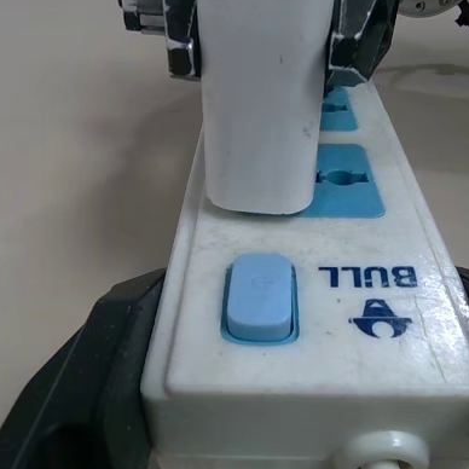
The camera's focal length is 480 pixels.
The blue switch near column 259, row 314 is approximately 1 cm in width.
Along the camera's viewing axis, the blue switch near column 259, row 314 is 8 cm out.
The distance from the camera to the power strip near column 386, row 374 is 8 cm.
